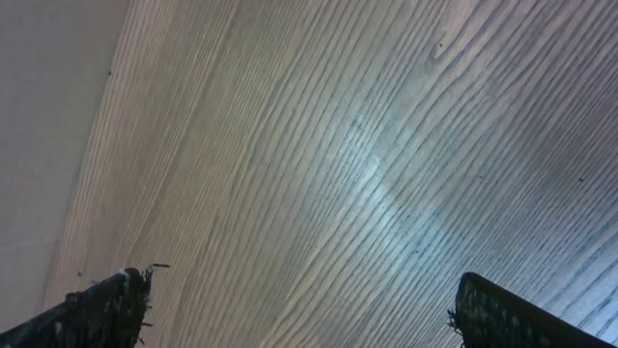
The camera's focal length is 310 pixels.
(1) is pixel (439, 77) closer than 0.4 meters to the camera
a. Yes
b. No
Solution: a
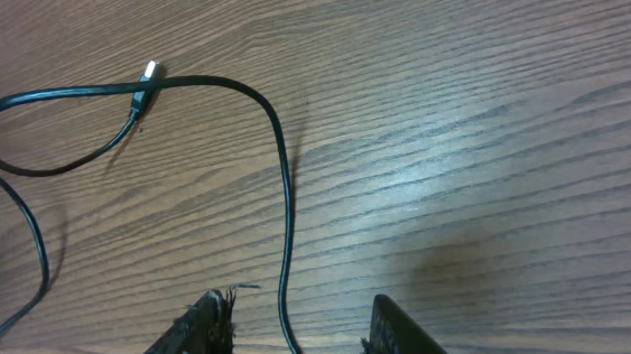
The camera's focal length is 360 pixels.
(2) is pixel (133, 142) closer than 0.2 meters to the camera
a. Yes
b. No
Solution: b
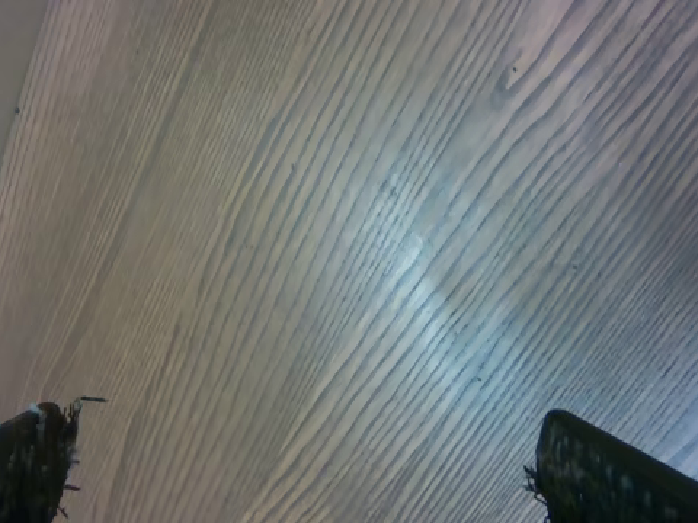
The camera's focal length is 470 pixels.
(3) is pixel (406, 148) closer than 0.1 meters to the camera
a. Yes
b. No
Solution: b
